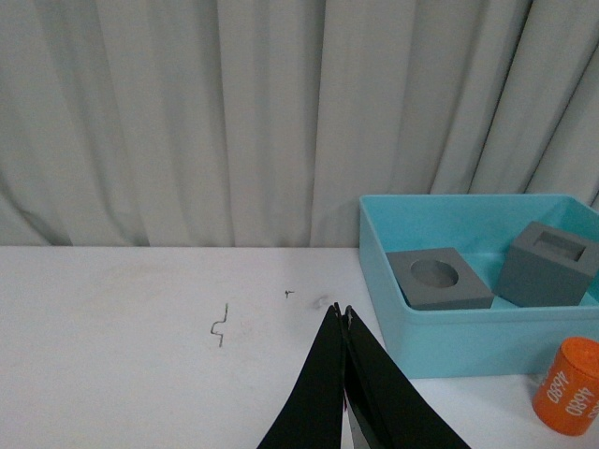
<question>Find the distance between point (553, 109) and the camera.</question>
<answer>466 mm</answer>
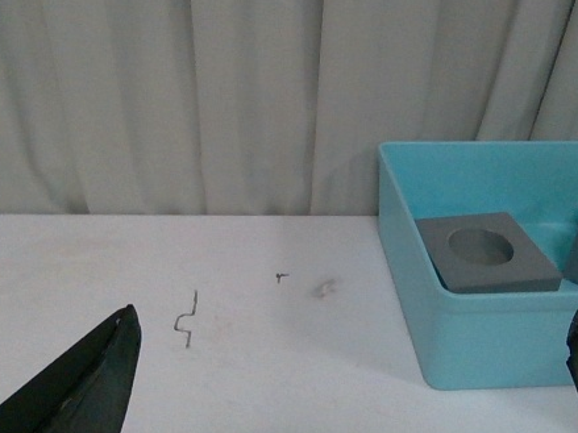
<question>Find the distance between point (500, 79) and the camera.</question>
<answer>497 mm</answer>
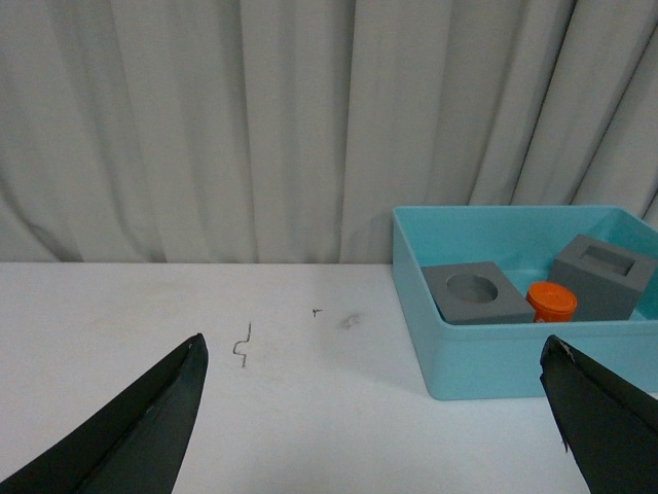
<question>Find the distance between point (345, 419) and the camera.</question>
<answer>379 mm</answer>
